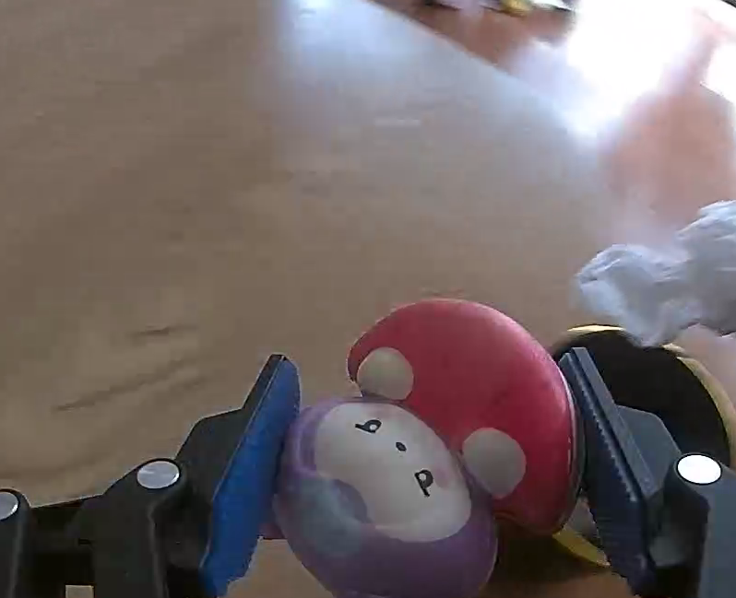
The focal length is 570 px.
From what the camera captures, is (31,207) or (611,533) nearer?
(611,533)

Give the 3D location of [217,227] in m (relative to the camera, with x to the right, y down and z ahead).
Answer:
(-0.076, -0.035, 0.277)

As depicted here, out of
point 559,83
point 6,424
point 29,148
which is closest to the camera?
point 6,424

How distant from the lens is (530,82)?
1.27 m

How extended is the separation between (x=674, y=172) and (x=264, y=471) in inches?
52.82

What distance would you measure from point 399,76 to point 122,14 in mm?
231

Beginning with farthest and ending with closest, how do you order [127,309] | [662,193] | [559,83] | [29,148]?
[559,83] → [662,193] → [29,148] → [127,309]

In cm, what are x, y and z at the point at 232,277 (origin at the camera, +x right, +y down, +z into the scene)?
(-6.4, -0.9, 26.1)

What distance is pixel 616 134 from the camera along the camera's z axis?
1214mm

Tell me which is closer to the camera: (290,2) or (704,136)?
(290,2)

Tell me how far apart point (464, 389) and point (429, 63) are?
0.36 meters

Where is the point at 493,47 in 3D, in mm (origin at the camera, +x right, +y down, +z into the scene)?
(324, -655, 1349)

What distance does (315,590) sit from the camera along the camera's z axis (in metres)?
0.19

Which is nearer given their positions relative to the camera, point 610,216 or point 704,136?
point 610,216

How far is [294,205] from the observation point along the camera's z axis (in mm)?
294

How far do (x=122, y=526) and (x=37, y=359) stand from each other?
183 millimetres

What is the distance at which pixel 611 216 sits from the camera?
0.33m

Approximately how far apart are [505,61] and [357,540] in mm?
1429

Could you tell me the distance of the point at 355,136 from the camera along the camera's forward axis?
335mm

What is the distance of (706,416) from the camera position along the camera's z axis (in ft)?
1.62

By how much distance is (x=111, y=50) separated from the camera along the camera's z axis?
350mm

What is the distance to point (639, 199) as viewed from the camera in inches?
42.33

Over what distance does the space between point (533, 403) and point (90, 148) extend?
29.3cm
